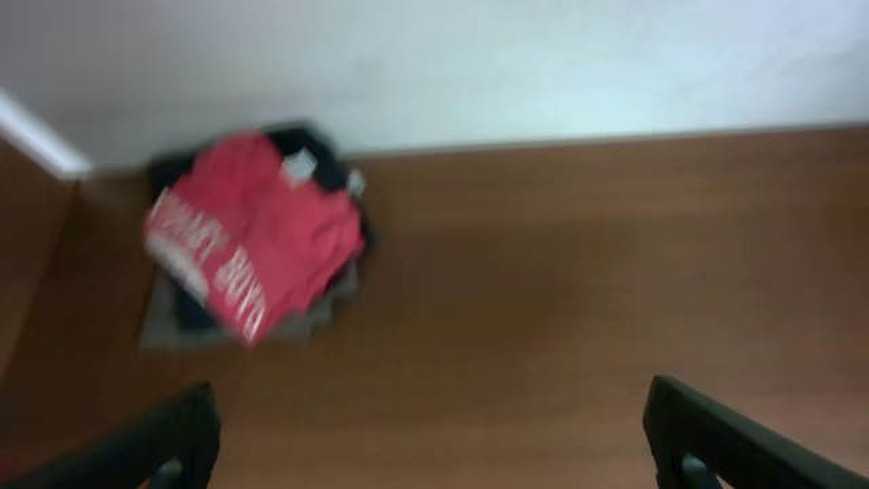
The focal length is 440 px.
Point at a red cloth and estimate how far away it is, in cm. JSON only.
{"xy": [251, 235], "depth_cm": 57.0}
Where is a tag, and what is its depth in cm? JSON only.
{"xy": [300, 163], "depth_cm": 62.8}
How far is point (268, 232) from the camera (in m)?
0.572
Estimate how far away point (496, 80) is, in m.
0.613
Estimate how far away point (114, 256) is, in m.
0.669
